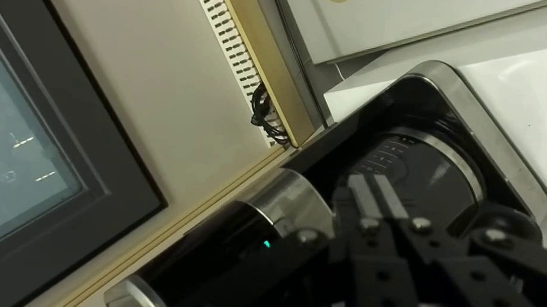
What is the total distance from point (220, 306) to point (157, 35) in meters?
0.58

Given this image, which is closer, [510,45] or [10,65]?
[510,45]

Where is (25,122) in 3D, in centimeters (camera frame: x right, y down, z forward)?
(-30.5, -3.8, 54.9)

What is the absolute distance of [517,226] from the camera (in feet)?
1.16

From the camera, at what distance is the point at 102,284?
520 millimetres

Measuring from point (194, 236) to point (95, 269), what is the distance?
1.085ft

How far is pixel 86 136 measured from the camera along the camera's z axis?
565 mm

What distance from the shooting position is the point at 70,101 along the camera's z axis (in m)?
0.56

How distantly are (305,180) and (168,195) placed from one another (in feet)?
1.17

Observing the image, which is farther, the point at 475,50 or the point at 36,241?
the point at 36,241

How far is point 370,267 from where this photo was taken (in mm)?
100

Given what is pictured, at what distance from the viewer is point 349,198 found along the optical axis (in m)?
0.16

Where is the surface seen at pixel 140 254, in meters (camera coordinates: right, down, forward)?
(-0.168, 0.129, 0.557)

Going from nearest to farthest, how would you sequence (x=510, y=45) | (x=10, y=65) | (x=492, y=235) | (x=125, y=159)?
(x=492, y=235)
(x=510, y=45)
(x=10, y=65)
(x=125, y=159)

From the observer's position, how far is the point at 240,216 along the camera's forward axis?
11.38 inches

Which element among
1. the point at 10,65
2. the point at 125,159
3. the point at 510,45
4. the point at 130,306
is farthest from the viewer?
the point at 125,159

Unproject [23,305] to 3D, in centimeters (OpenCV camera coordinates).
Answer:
(-28.9, 17.7, 51.4)

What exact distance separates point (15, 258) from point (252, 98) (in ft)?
1.22

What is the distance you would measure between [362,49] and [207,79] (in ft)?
0.76

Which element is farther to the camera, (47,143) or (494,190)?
(47,143)

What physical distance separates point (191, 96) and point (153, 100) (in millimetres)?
56

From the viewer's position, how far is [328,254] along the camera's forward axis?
0.12 m

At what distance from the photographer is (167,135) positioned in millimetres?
627
